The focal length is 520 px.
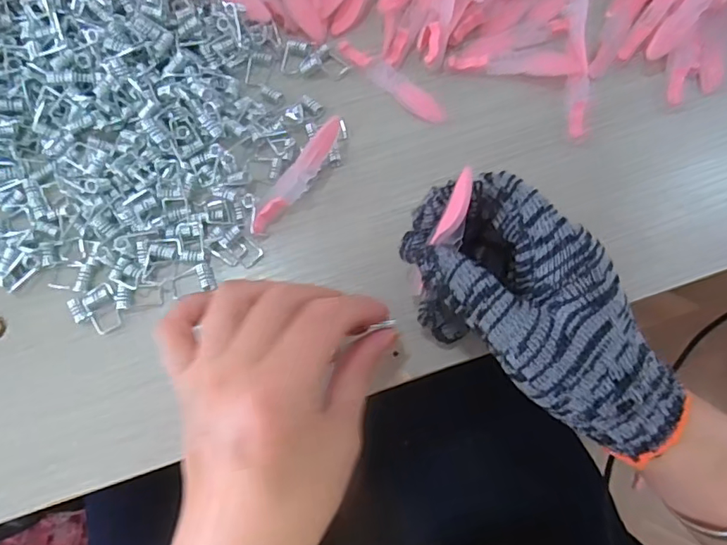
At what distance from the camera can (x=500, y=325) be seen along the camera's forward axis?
21.8 centimetres

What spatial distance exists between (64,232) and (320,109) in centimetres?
15.9

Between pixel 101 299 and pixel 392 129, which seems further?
pixel 392 129

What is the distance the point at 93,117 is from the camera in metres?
0.294

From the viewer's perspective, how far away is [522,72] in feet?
1.027

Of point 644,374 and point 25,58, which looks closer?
point 644,374

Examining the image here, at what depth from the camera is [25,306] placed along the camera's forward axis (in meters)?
0.280

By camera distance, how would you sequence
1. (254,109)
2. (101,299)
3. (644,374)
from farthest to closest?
(254,109) > (101,299) > (644,374)

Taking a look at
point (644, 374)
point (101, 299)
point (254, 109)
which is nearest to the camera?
point (644, 374)

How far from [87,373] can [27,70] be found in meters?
0.172

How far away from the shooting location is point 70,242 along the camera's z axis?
0.285m

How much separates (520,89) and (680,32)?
0.103 metres

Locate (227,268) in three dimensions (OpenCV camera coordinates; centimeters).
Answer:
(-7.4, -0.2, 28.7)

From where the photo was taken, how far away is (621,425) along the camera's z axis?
0.726 ft

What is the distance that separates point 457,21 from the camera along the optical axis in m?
0.319

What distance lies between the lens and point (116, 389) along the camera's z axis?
0.271 metres

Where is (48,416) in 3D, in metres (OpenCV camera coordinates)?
(-0.161, 0.073, 0.266)

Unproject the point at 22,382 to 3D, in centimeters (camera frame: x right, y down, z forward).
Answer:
(-17.7, 5.7, 27.2)

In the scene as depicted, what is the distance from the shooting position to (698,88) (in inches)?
12.84

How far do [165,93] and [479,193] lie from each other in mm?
189

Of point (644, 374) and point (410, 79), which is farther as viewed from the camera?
point (410, 79)

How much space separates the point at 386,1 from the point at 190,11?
0.381ft

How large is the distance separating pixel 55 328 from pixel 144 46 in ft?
0.534
